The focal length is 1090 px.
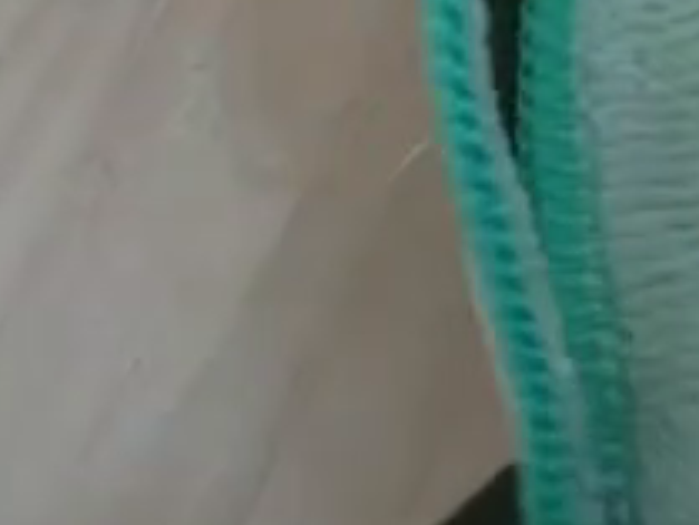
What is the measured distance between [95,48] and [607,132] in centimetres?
7.5

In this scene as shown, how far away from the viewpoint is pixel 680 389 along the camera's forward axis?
86mm

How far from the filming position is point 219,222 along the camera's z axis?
13.7 centimetres

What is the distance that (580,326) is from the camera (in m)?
0.09

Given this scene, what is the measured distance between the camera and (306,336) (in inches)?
5.26

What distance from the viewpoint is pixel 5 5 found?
142 millimetres

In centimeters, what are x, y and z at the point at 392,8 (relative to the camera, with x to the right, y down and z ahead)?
(0.7, -3.4, 15.0)

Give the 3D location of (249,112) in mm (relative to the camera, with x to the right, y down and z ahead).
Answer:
(-12, -19, 142)

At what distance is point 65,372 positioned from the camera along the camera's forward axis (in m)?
0.13

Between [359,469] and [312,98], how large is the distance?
4.8 centimetres

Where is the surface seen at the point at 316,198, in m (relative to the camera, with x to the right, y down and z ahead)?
(-0.003, -0.008, 0.140)

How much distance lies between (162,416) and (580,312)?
5.7 cm

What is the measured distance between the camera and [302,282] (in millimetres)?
136

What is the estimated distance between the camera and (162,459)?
4.98 inches

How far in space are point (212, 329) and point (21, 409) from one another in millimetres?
22

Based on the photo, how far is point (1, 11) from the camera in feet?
0.46

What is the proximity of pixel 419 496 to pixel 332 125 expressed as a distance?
49 millimetres
